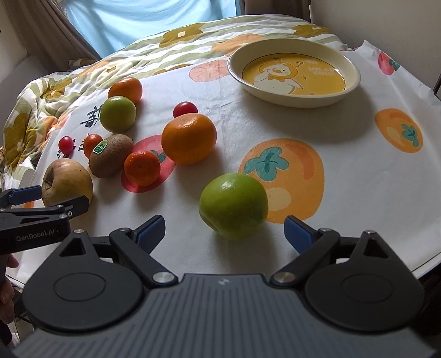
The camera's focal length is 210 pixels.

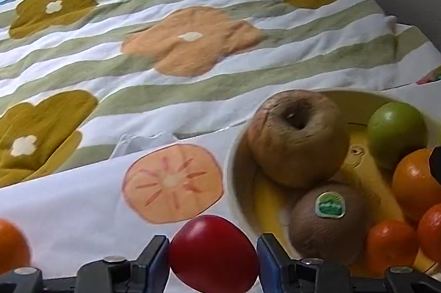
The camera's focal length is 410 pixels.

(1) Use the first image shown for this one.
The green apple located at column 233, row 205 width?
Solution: The green apple located at column 233, row 205 measures 2.0 in across.
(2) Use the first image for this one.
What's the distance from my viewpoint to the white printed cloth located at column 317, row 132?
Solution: The camera sees the white printed cloth located at column 317, row 132 at a depth of 8.8 in.
